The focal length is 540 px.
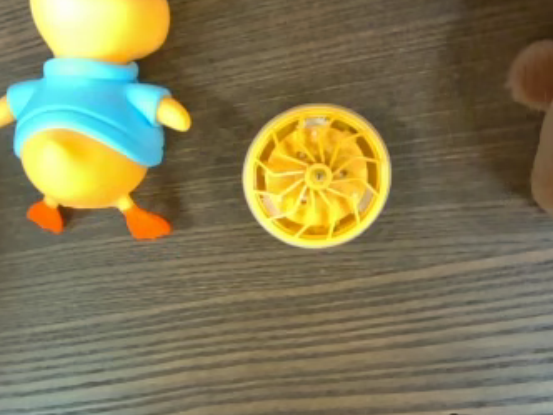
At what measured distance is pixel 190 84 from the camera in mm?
224

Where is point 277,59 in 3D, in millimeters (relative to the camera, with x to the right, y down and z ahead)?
(-1, -59, 223)

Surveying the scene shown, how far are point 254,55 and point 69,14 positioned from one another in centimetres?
7.5

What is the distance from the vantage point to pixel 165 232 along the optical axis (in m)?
0.219

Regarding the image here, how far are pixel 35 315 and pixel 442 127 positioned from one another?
0.618 ft

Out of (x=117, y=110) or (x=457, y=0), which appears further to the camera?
(x=457, y=0)

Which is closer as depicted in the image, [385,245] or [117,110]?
[117,110]

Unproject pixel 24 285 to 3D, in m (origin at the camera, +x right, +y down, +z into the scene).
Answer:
(-0.114, 0.035, 0.228)

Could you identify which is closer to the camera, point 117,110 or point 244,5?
point 117,110

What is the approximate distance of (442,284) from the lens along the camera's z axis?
22.8 cm

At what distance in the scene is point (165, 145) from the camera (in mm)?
225

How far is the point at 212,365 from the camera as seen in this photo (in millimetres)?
230

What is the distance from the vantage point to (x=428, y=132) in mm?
224

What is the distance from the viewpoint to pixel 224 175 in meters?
0.225

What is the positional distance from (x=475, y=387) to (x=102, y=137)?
0.175m

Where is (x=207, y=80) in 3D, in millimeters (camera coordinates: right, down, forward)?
(-29, -52, 223)

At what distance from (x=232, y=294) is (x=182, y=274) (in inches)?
0.90

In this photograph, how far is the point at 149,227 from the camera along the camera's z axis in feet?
0.704

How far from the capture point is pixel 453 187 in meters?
0.225

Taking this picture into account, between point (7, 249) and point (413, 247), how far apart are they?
0.174 m

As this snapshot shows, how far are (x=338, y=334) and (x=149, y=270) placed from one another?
0.275 ft
